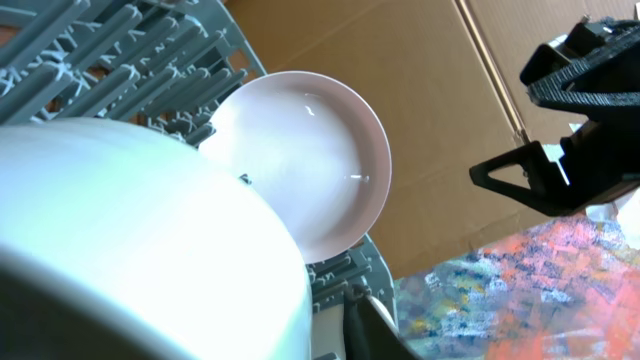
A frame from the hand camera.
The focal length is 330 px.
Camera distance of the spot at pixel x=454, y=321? 85.9cm or so.
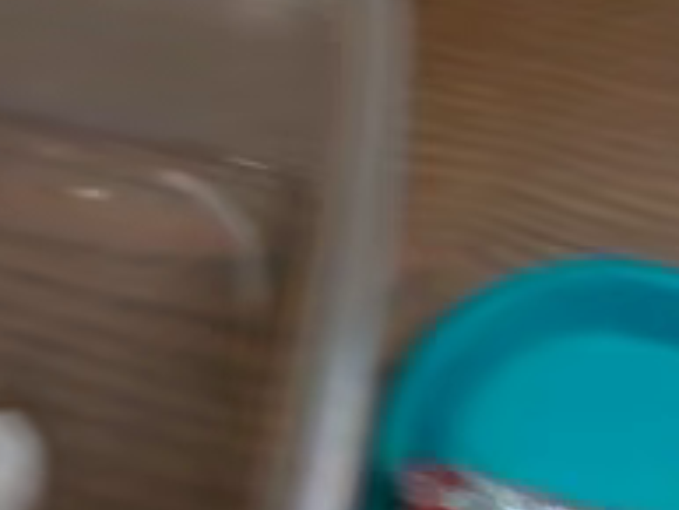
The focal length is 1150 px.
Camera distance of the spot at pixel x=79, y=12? 21.5cm or so.
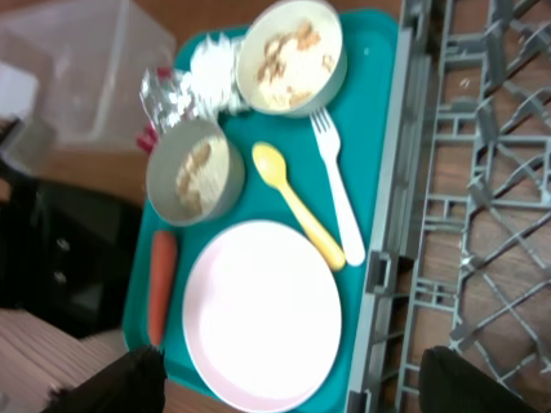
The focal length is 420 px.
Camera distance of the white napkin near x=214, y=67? 46.5cm or so.
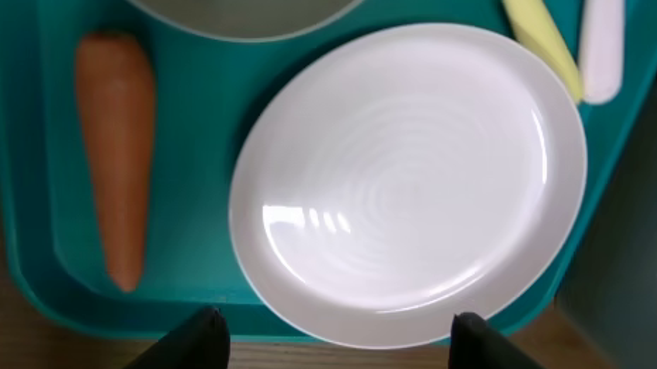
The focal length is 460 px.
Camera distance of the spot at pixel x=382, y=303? 27.9cm or so.
